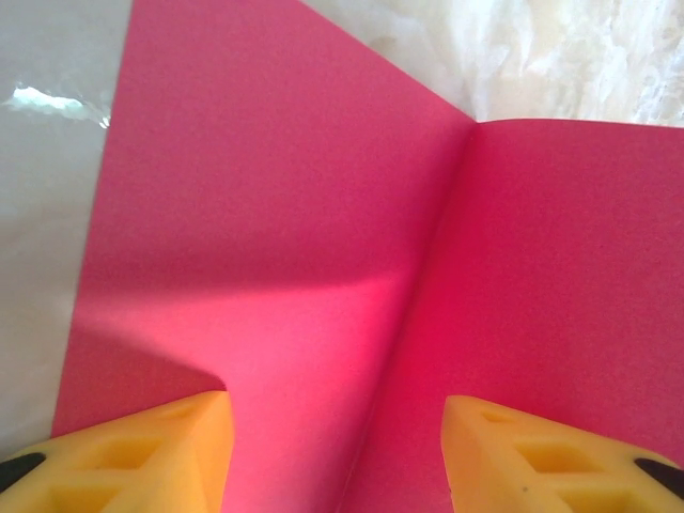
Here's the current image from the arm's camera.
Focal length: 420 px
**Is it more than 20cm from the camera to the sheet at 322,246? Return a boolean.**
False

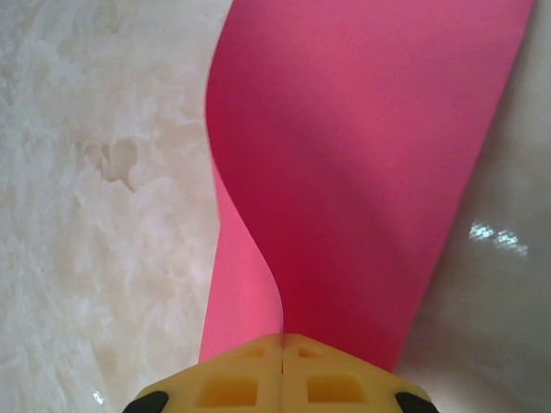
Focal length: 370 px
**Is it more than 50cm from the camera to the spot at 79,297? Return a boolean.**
False

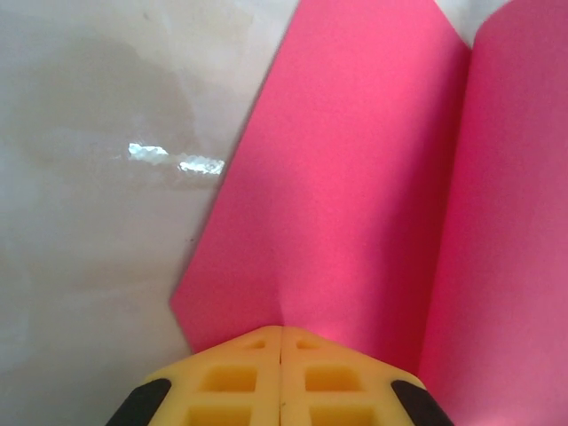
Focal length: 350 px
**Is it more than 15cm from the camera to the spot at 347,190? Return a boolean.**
False

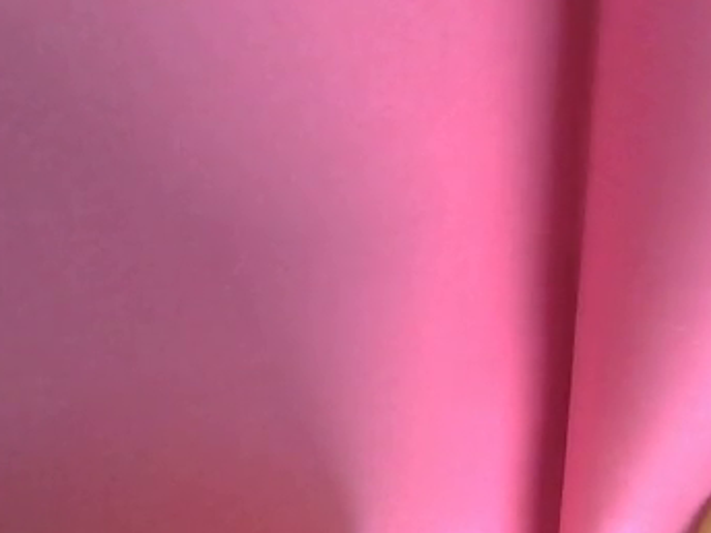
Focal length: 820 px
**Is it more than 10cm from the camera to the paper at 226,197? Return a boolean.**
False

